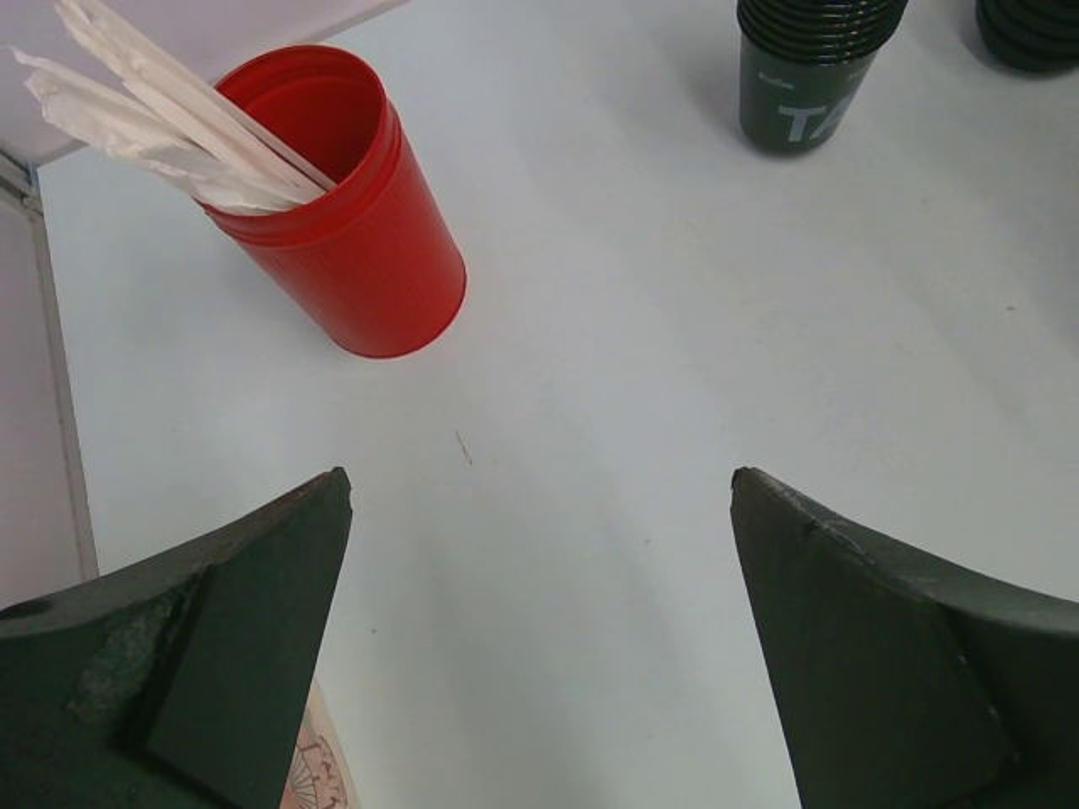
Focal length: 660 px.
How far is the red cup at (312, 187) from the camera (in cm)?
35.9
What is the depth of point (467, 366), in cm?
42.5
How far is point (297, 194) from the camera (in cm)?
32.6
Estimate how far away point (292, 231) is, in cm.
30.2
